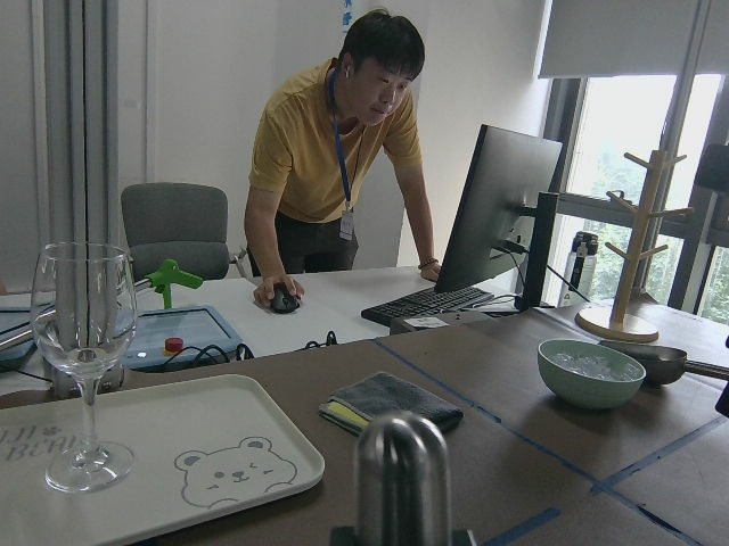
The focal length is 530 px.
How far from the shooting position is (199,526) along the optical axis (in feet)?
1.37

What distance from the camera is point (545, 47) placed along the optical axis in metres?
2.54

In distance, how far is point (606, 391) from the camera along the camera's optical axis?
642 millimetres

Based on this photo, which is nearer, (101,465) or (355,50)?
(101,465)

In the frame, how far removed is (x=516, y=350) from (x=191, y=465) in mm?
549

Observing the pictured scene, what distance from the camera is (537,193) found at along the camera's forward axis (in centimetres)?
124.7

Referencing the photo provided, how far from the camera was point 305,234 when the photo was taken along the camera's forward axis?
1.62 metres

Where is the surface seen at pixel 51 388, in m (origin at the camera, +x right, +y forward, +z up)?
(-0.342, 0.577, -0.123)

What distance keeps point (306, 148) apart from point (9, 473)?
1.06 meters

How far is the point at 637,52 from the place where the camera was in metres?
2.21

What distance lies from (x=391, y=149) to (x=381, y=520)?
1.47 metres

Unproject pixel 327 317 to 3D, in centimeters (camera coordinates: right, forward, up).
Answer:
(-8.5, 120.4, -9.5)

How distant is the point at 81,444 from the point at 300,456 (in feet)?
0.66

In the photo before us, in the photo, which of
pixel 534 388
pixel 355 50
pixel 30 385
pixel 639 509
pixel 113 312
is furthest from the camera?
pixel 355 50

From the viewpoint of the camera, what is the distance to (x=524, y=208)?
1176 millimetres

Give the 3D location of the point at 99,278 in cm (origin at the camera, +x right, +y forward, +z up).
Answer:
(-20.3, 40.5, -0.1)

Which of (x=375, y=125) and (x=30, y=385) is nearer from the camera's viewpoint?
(x=30, y=385)

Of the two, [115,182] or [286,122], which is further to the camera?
[286,122]

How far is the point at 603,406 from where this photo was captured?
65.8cm

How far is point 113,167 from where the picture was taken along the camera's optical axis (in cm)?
53.5

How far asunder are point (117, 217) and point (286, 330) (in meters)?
0.58

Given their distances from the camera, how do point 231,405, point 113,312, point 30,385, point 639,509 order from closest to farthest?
1. point 113,312
2. point 639,509
3. point 231,405
4. point 30,385

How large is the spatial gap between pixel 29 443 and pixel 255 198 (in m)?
0.90
